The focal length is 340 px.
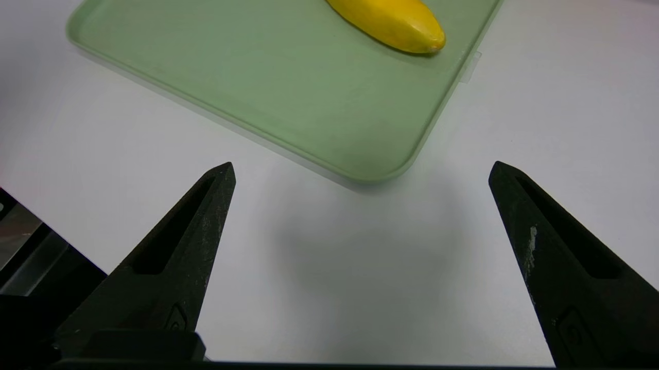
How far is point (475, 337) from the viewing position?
187mm

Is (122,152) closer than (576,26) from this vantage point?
No

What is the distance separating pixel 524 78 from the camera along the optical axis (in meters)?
0.238

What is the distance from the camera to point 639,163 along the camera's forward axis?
20.4 cm

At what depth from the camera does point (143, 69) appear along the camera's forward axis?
0.308m

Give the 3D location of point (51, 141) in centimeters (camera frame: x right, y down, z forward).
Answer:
(-25.4, -4.1, 30.0)

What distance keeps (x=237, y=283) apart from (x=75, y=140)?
0.210 metres

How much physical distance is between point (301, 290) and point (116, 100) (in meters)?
0.246

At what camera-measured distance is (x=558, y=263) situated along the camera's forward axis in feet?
0.253

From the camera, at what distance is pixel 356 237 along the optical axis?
22.0cm

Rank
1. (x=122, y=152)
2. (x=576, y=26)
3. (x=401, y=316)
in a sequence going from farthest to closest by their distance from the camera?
(x=122, y=152)
(x=576, y=26)
(x=401, y=316)

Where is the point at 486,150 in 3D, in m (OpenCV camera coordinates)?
(0.104, -0.025, 0.225)

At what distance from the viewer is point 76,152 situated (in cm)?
29.0

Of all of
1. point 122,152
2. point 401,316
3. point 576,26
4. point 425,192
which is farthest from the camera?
point 122,152

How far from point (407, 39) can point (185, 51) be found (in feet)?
0.661

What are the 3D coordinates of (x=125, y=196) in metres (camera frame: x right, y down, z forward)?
(-0.164, 0.008, 0.264)

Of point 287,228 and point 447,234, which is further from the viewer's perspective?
point 287,228

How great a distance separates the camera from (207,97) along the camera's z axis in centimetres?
28.2

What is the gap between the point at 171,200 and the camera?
25.5cm

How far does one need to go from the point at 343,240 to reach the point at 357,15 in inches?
6.84

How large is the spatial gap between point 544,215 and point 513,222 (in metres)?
0.012

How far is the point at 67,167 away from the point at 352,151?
0.248m

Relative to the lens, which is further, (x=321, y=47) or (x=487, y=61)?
(x=321, y=47)
